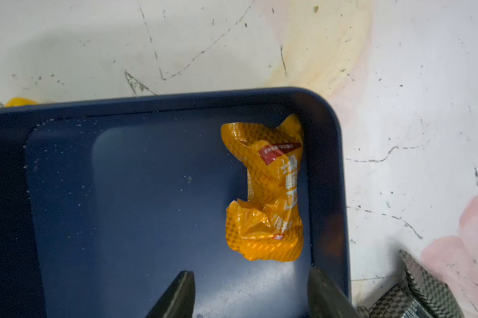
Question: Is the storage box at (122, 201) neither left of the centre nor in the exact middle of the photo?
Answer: no

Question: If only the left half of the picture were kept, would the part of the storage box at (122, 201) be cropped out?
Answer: no

